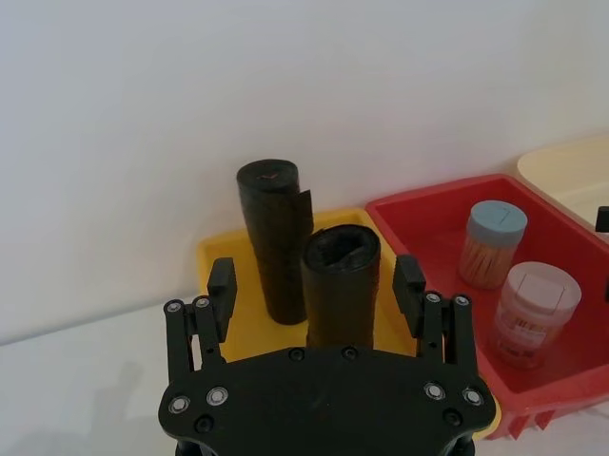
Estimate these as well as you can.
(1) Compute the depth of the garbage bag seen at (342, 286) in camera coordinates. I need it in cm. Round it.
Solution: 21 cm.
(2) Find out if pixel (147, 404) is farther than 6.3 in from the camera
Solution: Yes.
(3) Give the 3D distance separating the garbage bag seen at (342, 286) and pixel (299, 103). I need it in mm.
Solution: 189 mm.
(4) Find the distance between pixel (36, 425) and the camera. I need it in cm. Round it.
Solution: 29 cm.
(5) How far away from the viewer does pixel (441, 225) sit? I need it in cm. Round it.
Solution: 46 cm.
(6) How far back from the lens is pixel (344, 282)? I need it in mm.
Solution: 207 mm.
